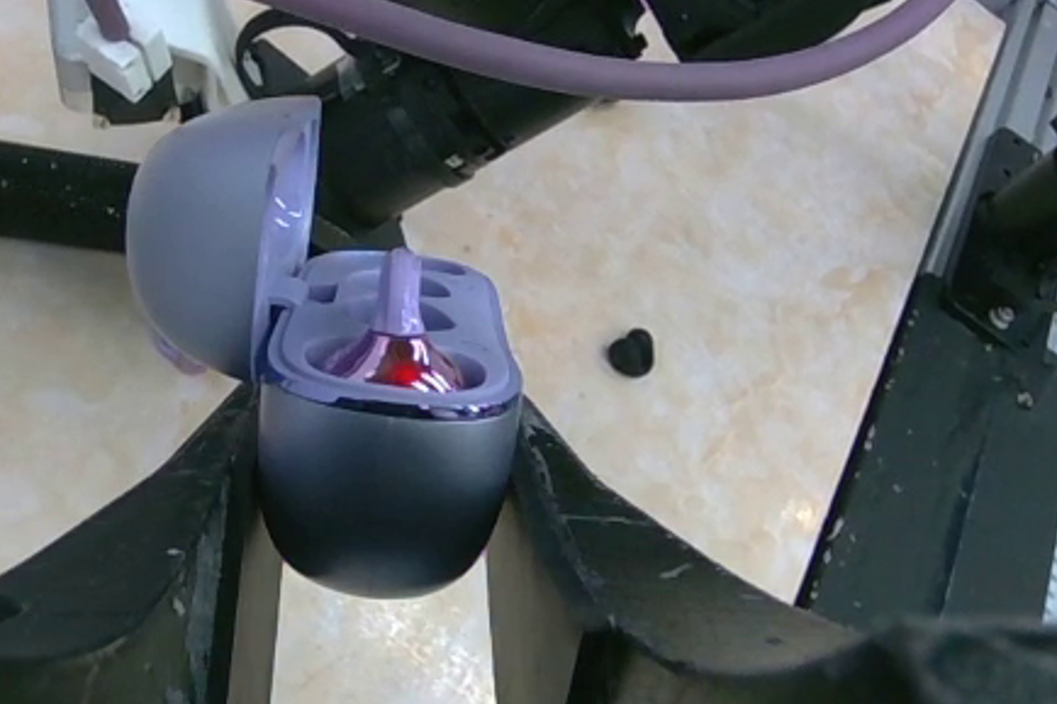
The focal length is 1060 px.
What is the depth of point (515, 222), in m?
0.55
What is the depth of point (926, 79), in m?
0.76
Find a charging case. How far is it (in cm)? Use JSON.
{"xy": [381, 459], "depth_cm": 9.9}
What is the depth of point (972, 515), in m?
0.55
